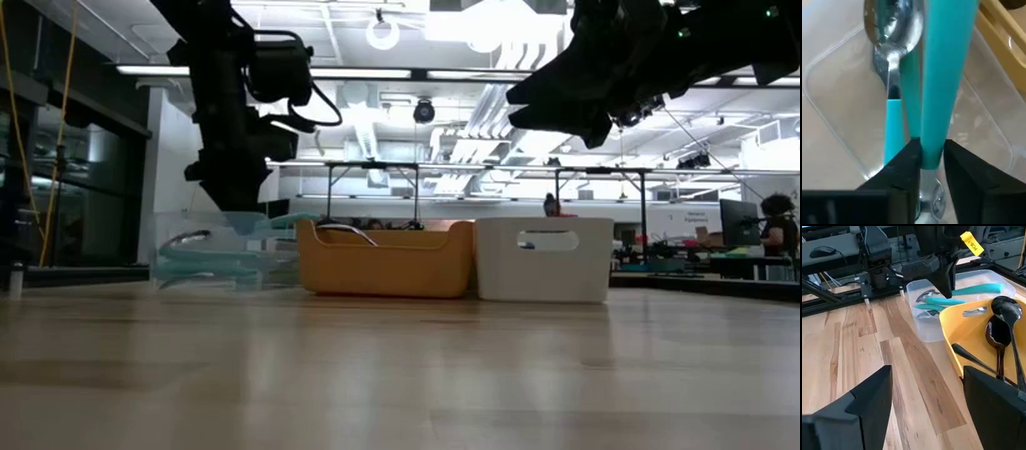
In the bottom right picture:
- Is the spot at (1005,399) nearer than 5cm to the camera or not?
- no
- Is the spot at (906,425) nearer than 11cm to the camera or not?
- no
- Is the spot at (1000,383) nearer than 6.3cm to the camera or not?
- no
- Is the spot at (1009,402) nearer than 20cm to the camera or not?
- yes
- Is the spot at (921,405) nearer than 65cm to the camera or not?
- yes
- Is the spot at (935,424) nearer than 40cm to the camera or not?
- yes
